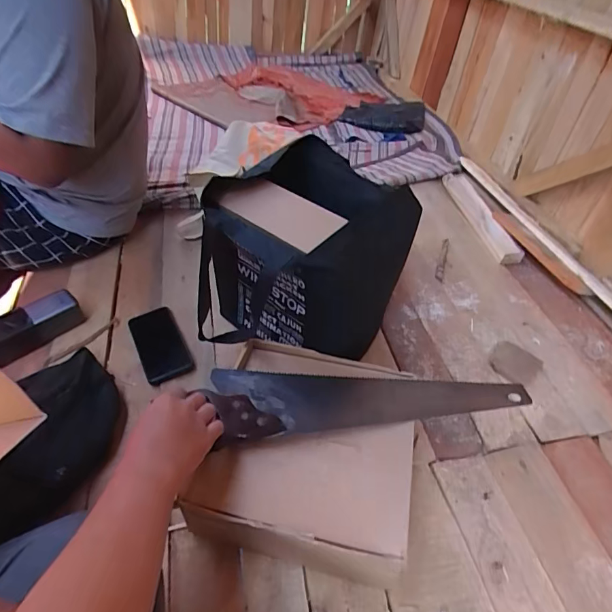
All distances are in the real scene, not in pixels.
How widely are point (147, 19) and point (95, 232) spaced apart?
1947mm

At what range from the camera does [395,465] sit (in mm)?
531

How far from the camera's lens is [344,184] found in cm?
72.0

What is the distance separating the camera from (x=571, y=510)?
0.605 m

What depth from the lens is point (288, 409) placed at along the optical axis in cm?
57.1

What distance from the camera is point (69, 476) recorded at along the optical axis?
0.556m

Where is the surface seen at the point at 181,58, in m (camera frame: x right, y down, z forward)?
(-0.634, -1.267, 2.199)

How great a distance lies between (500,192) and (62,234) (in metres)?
1.041

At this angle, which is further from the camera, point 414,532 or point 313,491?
point 414,532

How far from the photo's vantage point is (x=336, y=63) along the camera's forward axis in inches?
82.09

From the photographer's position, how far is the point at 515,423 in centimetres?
69.8

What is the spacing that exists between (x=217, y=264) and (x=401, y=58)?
1.398 meters

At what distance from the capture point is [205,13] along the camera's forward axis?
2268mm

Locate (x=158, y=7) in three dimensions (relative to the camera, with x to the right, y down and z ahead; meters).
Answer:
(-0.756, -1.532, 2.210)

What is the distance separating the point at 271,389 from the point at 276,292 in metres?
0.153

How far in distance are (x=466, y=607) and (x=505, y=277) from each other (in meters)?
0.657

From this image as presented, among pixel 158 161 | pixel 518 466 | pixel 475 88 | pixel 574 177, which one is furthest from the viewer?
pixel 475 88

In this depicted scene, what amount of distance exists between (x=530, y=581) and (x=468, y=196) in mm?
873

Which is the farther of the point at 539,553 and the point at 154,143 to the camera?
the point at 154,143

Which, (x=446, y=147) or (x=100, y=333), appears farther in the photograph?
(x=446, y=147)

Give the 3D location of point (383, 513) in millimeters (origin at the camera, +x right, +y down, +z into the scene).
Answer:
(88, 234, 485)

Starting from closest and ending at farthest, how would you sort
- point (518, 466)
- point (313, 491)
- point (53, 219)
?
point (313, 491)
point (518, 466)
point (53, 219)

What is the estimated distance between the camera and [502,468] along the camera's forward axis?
2.114 feet
